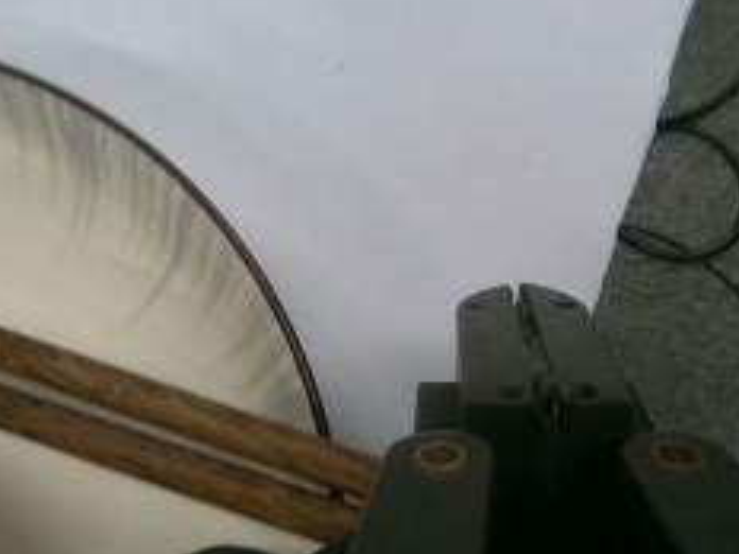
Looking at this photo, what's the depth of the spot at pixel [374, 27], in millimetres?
157 mm or so.
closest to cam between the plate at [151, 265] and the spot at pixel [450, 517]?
The spot at pixel [450, 517], it seems.
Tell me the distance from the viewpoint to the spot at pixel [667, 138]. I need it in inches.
Roughly 32 in.
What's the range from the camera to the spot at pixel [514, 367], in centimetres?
The spot at pixel [514, 367] sits about 8 cm away.
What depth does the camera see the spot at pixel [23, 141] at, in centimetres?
Estimated at 13 cm.
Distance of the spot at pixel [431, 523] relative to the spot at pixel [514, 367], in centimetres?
Looks like 3 cm.
